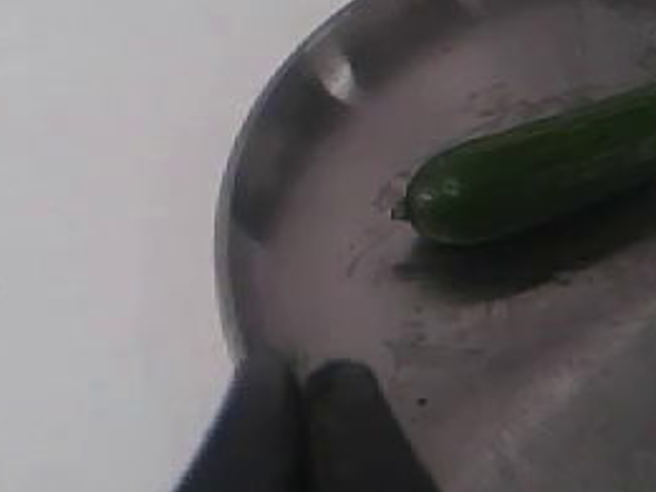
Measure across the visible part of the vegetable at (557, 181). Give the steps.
Actual span ≈ 2.6 cm
Opposite edges: (537, 119), (570, 217)
Span in the image = √((570 − 537)² + (217 − 119)²) = 103 px
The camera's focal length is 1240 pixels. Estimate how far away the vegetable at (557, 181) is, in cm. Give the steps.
Distance = focal length × actual span / span in the image = 1240 × 2.6 / 103 = 31.3 cm
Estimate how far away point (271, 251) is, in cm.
31.6
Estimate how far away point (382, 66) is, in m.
0.367
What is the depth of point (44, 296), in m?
0.313
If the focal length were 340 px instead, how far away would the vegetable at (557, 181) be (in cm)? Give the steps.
Distance = focal length × actual span / span in the image = 340 × 2.6 / 103 = 8.6 cm
